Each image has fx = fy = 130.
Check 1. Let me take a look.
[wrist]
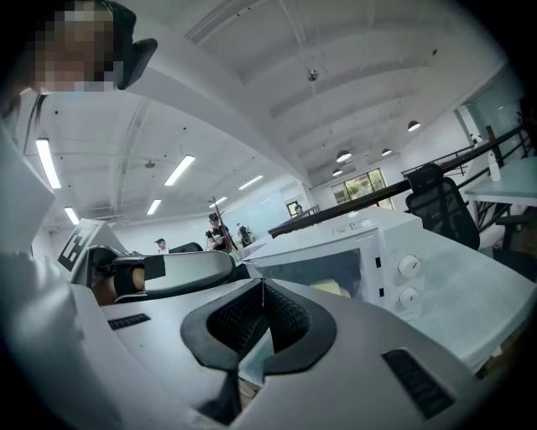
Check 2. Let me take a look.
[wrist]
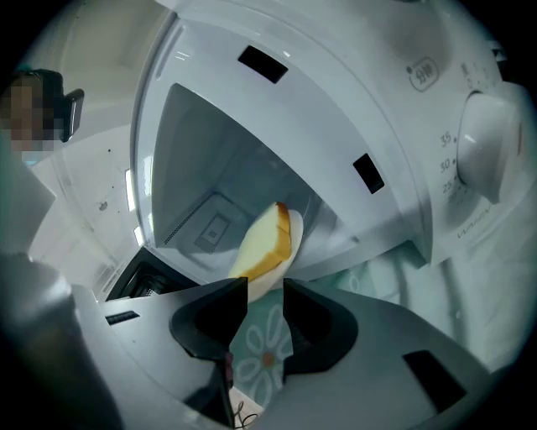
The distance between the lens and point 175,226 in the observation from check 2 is 0.25 meters.
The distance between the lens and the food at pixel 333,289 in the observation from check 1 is 0.32 meters.
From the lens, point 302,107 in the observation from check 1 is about 2.55 meters away.
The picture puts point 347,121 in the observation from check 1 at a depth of 3.12 meters.
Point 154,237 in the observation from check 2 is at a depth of 0.19 meters.
